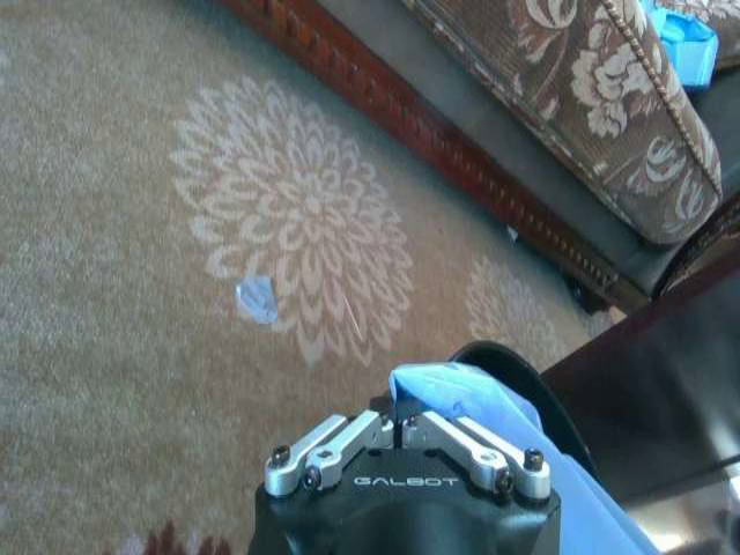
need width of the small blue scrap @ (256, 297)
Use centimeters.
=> 4.8
